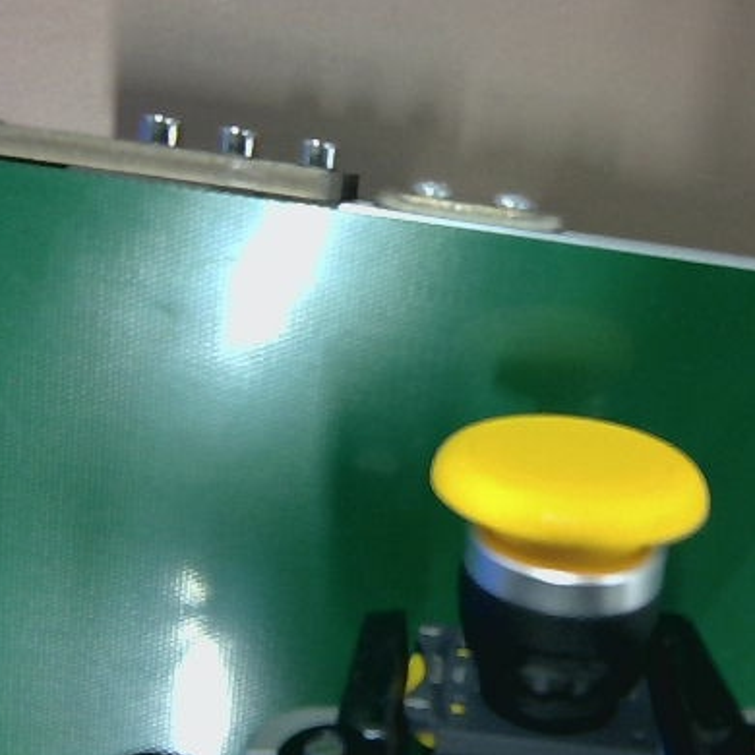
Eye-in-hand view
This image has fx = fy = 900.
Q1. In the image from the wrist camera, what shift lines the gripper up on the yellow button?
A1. Right by 0.001 metres; up by 0.040 metres

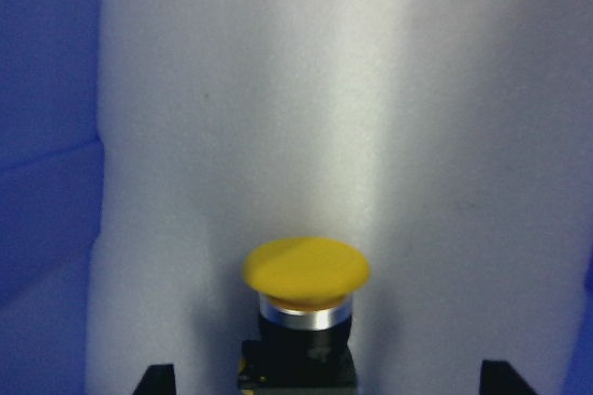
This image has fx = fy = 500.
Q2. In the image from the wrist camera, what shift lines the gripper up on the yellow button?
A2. Left by 0.008 metres; up by 0.035 metres

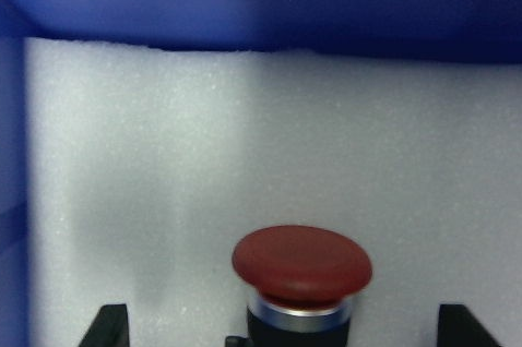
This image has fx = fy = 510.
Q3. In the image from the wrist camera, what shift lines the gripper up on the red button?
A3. Right by 0.002 metres; up by 0.025 metres

